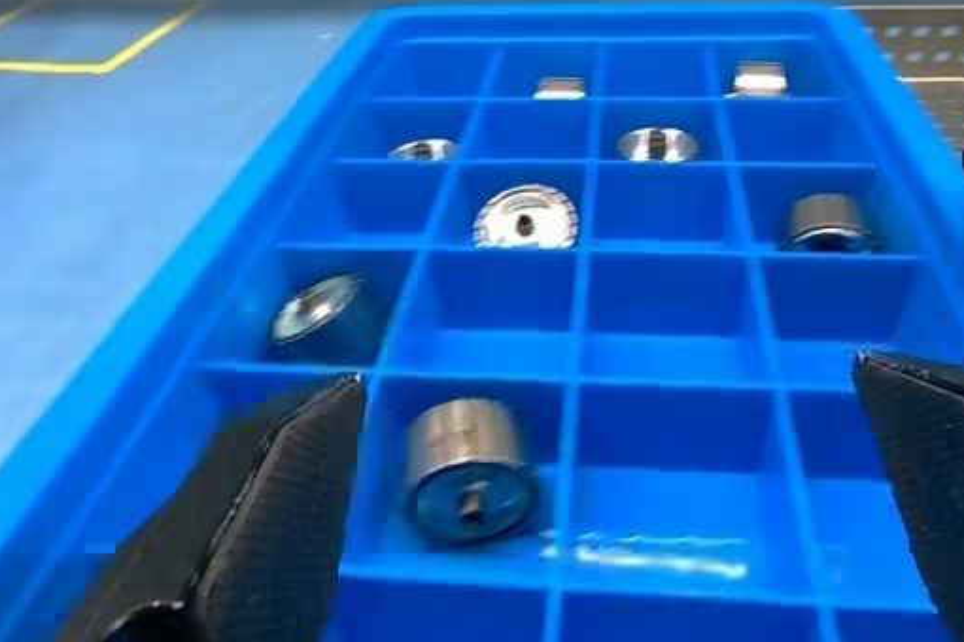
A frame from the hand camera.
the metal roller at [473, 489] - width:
31 millimetres.
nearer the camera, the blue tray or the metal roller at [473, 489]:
The blue tray.
